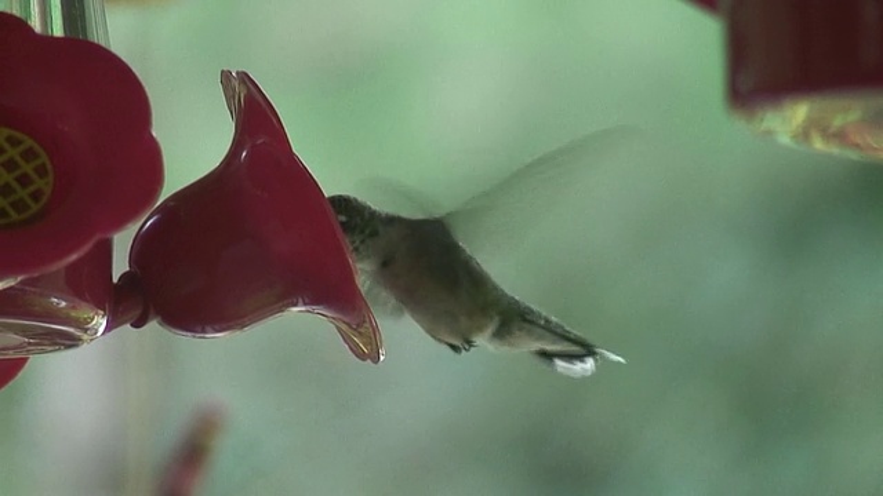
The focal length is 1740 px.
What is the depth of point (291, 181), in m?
0.30
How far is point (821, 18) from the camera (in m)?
0.24
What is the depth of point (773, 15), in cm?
24.0
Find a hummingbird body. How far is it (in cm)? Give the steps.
Pixel: (453, 290)
Edge pixels: (329, 199), (591, 372)
Apparent size = √((591 − 329)² + (372 − 199)²) = 314 px
Physical size ≈ 7.6 cm
Depth = focal length × physical size / apparent size = 1740 × 7.6 / 314 = 42.1 cm
